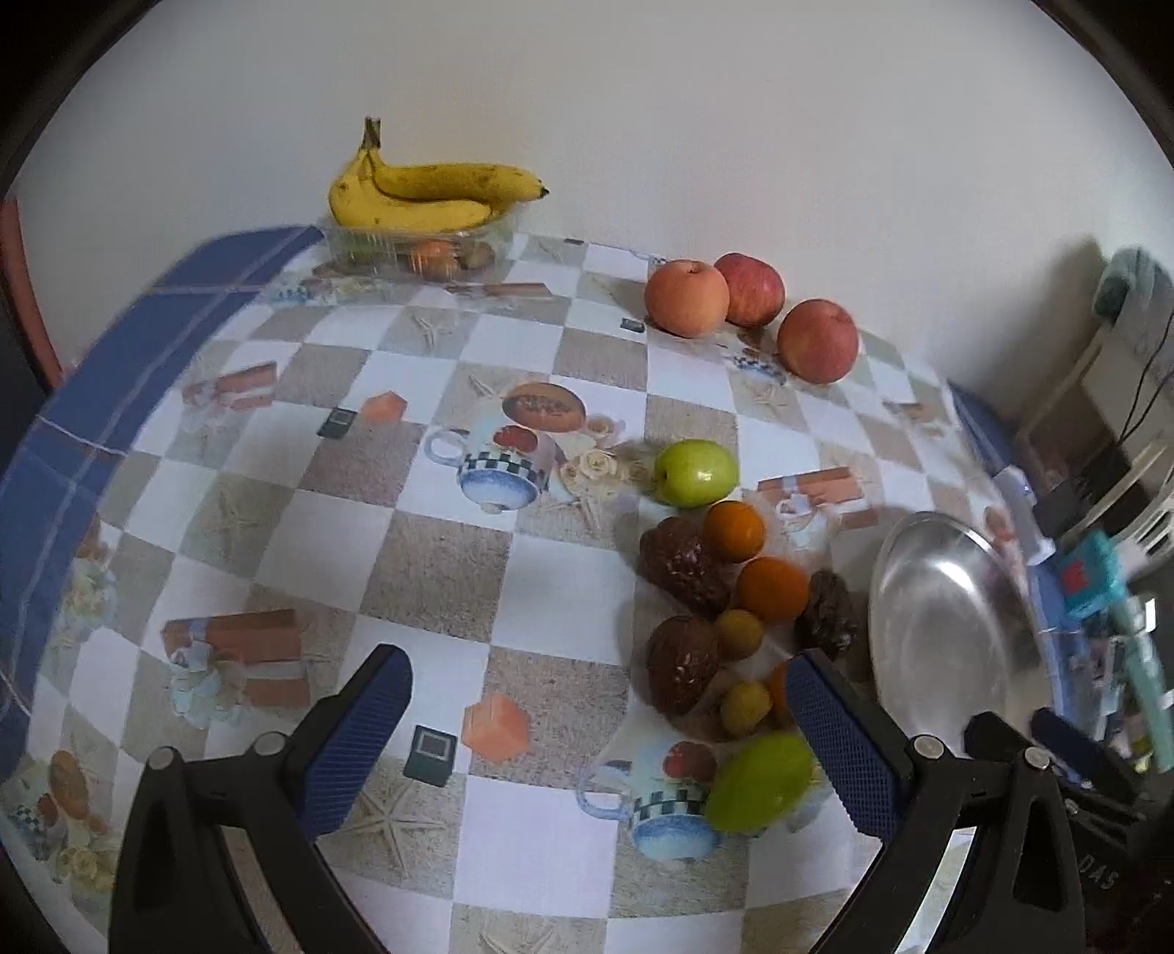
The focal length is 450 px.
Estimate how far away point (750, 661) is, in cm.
21.9
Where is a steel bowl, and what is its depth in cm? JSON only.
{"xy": [952, 634], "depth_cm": 25.2}
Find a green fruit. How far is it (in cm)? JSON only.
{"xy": [690, 472], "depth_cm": 23.7}
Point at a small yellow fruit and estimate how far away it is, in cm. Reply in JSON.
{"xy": [748, 704], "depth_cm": 18.6}
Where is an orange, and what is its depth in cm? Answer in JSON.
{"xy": [731, 531], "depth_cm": 23.0}
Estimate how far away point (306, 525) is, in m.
0.210
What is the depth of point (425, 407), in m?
0.266
